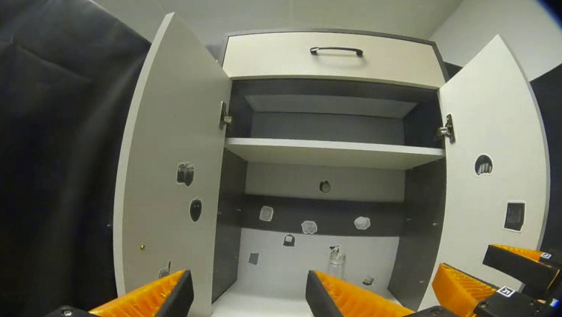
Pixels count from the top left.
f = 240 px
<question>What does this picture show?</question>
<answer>An open cabinet with a drawer on top, stickers on its doors and back panel, and a clear bottle inside, with orange and black gripper fingers in the foreground.</answer>
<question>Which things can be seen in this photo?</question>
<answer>Cabinet, drawer, shelf, clear bottle, stickers, orange gripper fingers</answer>
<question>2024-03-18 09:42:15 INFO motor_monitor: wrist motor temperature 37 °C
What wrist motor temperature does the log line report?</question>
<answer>37 °C</answer>
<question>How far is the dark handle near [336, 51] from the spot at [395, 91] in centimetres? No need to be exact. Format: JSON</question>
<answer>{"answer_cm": 17}</answer>
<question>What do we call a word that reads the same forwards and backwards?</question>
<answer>It is called a palindrome.</answer>
